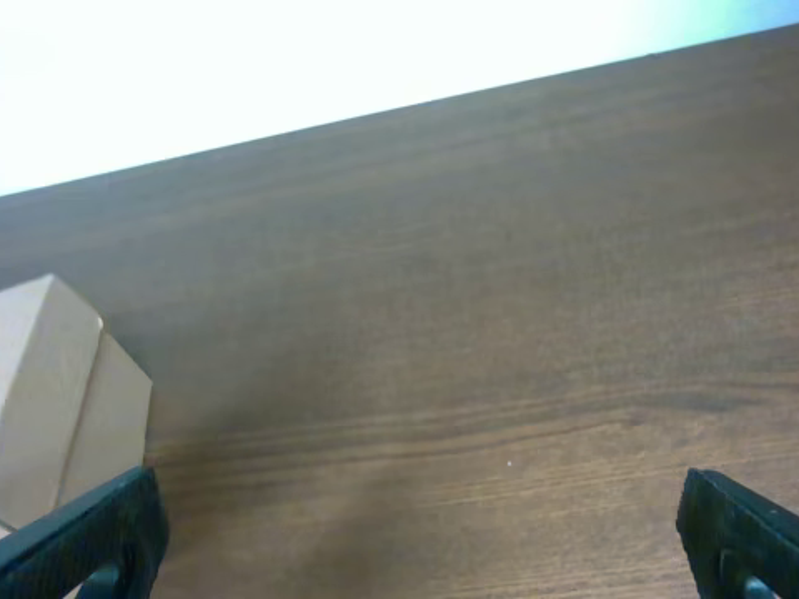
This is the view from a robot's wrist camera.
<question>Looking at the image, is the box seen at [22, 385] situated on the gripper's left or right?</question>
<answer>The answer is left.</answer>
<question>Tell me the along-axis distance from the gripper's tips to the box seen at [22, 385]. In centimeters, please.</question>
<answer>About 12.6 centimeters along the axis.</answer>
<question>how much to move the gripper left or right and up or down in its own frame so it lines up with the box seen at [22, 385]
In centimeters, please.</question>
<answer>You'd move 18.0 centimeters to the left and 6.3 centimeters down.</answer>
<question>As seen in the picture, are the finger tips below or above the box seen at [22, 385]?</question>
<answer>The finger tips appear below the box seen at [22, 385] in the picture.</answer>
